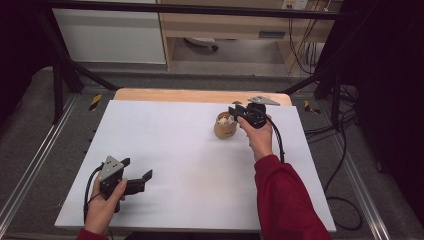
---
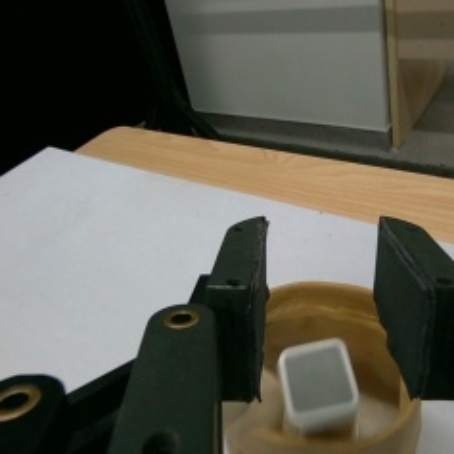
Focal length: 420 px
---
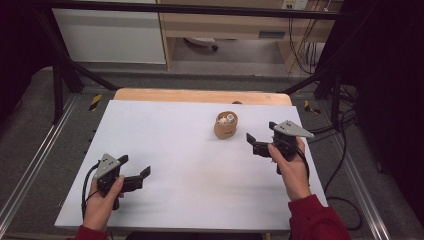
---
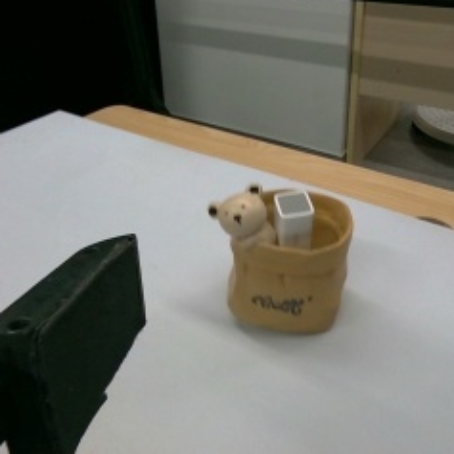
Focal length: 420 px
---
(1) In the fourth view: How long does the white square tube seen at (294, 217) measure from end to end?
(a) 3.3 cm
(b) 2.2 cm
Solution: a
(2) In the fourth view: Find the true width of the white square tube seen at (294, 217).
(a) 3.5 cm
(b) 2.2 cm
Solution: b
